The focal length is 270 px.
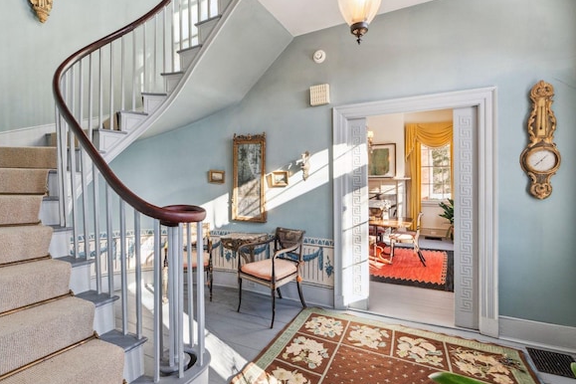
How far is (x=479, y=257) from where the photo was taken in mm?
2531

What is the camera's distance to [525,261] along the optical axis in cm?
238

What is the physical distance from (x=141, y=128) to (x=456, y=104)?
305 centimetres

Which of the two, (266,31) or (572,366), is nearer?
(572,366)

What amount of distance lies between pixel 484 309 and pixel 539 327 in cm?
40

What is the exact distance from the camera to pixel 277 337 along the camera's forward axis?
2.51 meters

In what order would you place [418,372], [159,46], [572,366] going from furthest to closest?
[159,46]
[418,372]
[572,366]

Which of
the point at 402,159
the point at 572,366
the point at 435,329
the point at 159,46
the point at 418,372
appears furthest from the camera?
the point at 402,159

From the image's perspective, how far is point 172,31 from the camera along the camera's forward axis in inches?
107

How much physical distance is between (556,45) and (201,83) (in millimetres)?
3225

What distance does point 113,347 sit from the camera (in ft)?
4.55

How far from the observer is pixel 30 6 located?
286cm

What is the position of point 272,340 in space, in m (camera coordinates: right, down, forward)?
(-0.14, 1.34, 2.46)

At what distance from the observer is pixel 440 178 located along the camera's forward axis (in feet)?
22.3

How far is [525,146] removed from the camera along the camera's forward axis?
2356 mm

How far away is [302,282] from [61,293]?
236 cm

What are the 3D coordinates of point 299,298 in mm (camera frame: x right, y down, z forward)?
(145, 1285, 3287)

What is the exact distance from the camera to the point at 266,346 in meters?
2.37

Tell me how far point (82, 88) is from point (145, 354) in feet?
7.25

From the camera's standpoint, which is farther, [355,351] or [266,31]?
[266,31]

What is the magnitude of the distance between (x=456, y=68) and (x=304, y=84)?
1.55 meters

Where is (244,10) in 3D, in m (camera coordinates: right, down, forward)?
(-0.40, -1.68, 2.54)

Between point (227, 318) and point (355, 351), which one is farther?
point (227, 318)
